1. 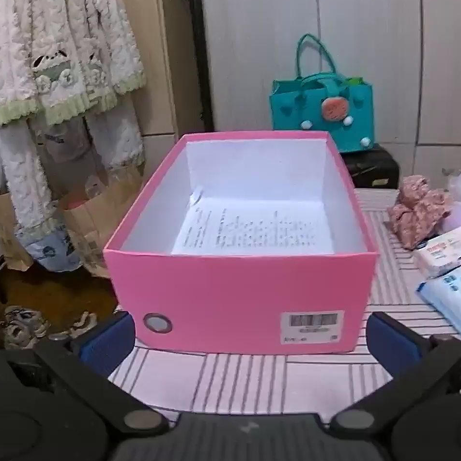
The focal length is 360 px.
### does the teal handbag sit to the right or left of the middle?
right

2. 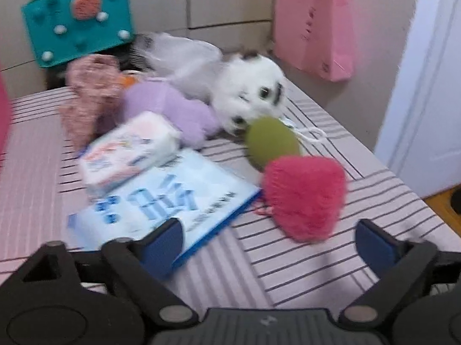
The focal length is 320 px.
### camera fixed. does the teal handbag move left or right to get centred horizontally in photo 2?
right

